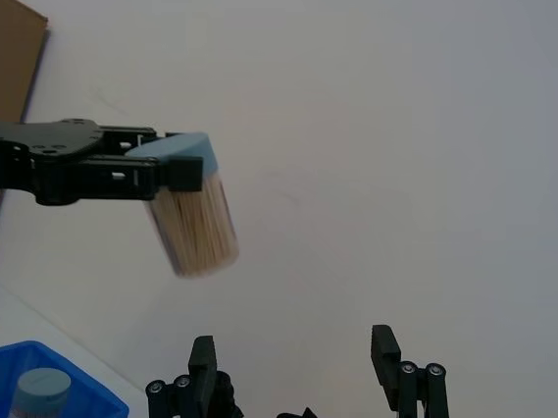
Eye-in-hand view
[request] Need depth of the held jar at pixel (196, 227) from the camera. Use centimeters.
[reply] 23.0 cm.
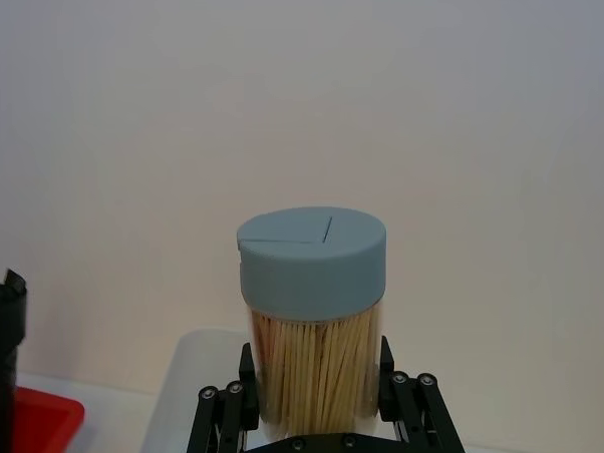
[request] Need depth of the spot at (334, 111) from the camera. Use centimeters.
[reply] 32.0 cm.
